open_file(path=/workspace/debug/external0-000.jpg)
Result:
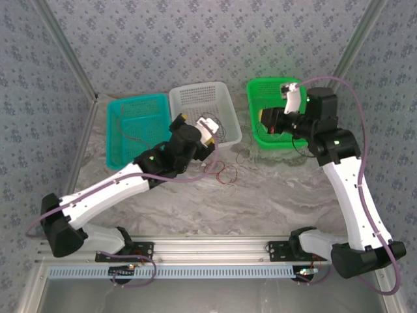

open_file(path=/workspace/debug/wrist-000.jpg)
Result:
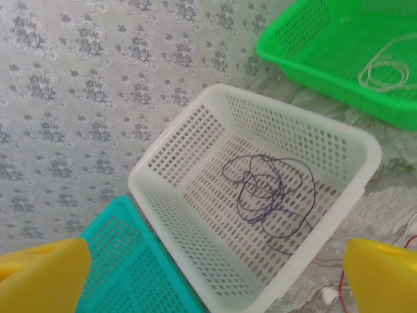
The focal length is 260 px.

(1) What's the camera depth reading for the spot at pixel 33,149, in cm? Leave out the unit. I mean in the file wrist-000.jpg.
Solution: 48.9
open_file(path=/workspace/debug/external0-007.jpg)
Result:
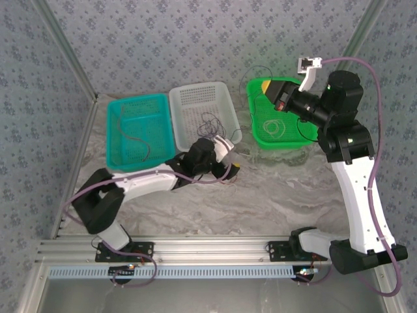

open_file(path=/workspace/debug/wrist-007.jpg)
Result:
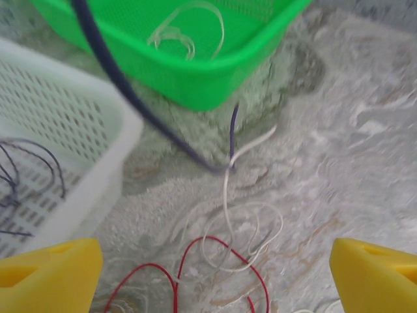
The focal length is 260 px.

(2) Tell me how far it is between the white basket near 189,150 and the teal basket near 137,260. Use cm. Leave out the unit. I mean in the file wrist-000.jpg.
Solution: 23.9
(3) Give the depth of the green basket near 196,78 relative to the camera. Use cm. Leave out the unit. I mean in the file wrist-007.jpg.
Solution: 23.6
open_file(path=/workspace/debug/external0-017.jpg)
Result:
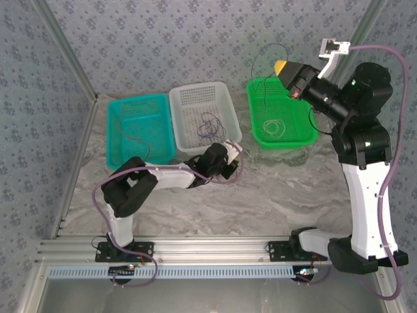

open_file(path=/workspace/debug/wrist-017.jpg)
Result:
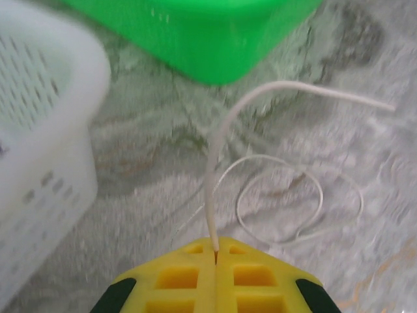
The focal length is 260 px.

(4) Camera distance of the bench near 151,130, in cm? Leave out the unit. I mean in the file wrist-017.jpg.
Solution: 20.8
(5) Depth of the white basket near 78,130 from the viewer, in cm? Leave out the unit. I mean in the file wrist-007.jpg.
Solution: 22.7
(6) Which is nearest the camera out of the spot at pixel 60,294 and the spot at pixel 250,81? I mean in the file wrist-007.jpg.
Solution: spot at pixel 60,294
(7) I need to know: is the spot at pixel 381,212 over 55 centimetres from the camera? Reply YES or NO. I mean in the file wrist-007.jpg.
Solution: NO.
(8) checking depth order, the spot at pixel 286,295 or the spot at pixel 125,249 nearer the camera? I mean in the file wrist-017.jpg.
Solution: spot at pixel 286,295
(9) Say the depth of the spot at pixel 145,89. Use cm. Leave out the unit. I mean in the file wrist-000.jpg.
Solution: 52.1
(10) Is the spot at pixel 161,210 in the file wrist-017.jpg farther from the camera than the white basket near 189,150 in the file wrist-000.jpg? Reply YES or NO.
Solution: NO.
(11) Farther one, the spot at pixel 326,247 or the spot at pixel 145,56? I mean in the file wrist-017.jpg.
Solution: spot at pixel 145,56
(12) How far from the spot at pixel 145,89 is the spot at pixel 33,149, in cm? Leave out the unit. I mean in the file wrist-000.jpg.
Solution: 24.7
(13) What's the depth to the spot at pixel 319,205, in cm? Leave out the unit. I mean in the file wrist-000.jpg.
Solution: 37.2
